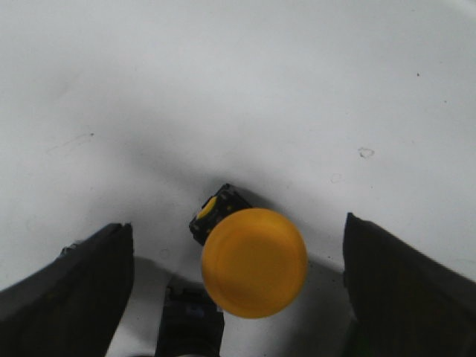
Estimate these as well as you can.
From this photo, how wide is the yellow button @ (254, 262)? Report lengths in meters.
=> Roughly 0.039 meters.
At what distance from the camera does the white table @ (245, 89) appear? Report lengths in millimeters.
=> The depth is 204 millimeters.
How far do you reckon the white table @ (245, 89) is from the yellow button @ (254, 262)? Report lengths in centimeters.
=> My estimate is 10.6 centimeters.
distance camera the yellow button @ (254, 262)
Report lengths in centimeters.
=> I'd estimate 13.0 centimeters.
